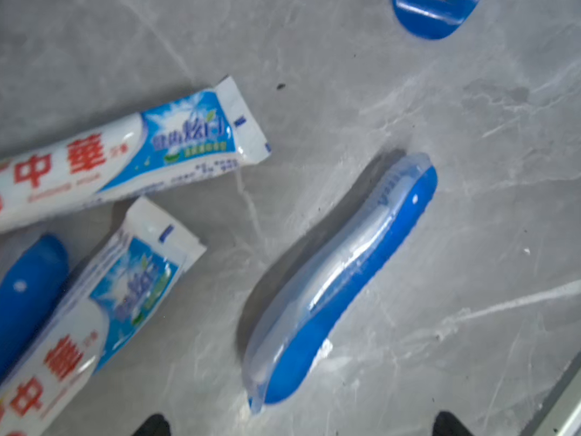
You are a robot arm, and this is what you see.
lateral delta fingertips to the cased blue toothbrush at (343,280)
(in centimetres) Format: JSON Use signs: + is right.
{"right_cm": 1.5}
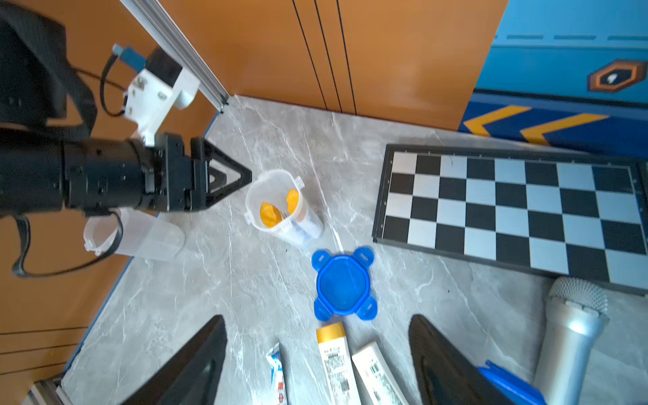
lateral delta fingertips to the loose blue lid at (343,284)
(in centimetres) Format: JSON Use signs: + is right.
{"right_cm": 4.0}
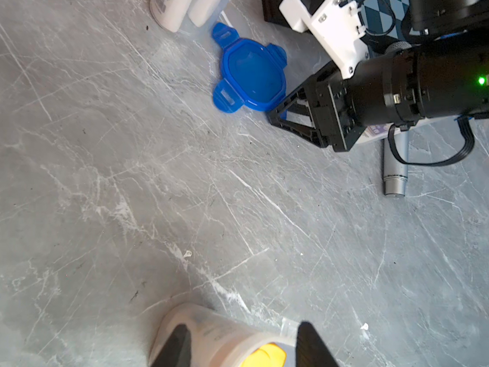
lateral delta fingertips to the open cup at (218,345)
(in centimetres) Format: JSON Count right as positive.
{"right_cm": -1.5}
